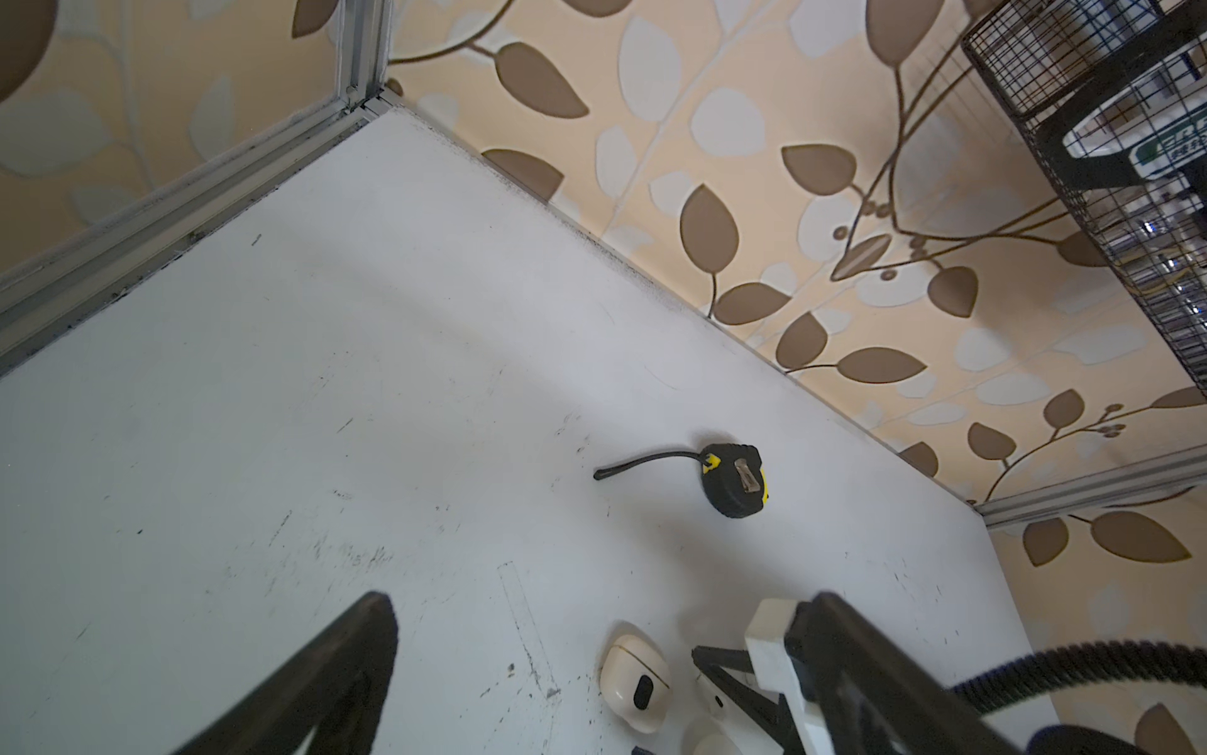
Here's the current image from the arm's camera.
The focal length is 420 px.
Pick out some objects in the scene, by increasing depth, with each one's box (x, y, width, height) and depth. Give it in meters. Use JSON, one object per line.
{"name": "white computer mouse", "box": [599, 635, 72, 99], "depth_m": 0.289}
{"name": "black tape measure", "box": [593, 444, 175, 74], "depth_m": 0.420}

